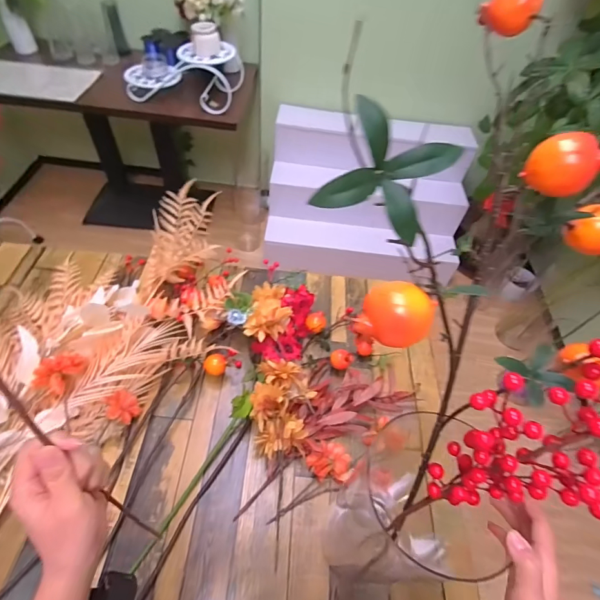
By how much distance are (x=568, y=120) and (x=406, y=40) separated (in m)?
1.006

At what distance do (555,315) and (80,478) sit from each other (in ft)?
6.191

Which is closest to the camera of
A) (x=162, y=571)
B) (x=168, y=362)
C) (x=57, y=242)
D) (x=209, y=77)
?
(x=162, y=571)

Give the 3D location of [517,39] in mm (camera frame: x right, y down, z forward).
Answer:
(170, -204, 292)

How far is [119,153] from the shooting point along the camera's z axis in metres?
1.896

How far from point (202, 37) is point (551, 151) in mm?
1383

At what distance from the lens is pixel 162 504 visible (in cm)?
66.0

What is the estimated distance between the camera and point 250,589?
23.76 inches

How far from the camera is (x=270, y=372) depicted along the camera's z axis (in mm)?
698

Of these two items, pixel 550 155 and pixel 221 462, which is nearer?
pixel 550 155

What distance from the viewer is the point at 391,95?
6.719ft

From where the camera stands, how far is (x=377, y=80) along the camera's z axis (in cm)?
204.8

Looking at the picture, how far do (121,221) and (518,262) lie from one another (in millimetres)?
2073

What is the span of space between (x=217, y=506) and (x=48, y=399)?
0.371 m

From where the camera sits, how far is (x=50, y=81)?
4.818ft

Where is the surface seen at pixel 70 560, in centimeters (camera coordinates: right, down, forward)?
(-17.8, 20.1, 28.8)

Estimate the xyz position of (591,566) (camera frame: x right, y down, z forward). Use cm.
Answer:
(104.5, 95.4, 133.8)

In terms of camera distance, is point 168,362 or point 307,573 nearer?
point 307,573

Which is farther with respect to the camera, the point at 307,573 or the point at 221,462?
the point at 221,462

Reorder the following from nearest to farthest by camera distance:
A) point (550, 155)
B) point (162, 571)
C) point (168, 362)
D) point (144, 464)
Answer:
point (550, 155), point (162, 571), point (144, 464), point (168, 362)

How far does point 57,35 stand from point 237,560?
197.1 cm

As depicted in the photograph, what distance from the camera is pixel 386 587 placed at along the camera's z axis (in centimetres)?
61.3

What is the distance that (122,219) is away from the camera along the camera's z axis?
210.2 cm
